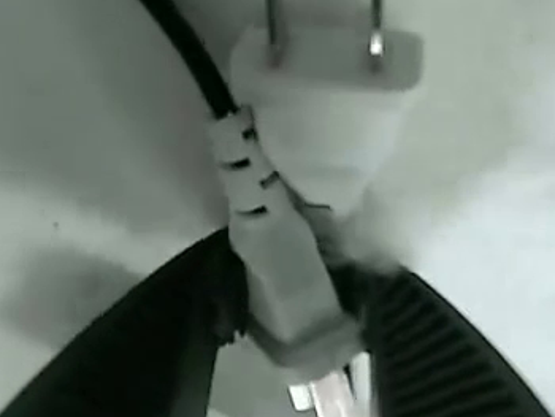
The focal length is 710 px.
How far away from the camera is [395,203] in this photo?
117mm

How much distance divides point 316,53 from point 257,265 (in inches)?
1.38

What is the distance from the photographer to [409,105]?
9.8 centimetres

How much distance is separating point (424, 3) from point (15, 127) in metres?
0.066

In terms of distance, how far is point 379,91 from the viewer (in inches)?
3.72

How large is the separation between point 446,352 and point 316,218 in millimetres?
30

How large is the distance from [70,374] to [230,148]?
0.038 metres

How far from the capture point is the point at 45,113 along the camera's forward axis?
0.112m

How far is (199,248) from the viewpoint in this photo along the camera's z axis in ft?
0.402

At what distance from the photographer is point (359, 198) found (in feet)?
0.373

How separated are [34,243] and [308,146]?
2.24 inches

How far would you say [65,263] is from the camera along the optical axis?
0.436ft

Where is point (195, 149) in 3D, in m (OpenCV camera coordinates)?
(-0.013, -0.009, 0.115)

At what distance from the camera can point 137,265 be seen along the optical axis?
13.2cm

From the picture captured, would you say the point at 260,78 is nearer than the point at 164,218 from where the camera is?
Yes

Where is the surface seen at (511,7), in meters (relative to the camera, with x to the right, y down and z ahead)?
(0.032, -0.027, 0.094)

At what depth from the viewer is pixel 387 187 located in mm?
115

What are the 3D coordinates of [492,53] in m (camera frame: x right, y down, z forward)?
(0.030, -0.022, 0.098)

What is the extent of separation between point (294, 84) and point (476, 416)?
49 mm

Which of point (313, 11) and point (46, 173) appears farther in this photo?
point (46, 173)

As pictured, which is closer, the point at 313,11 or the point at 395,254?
the point at 313,11
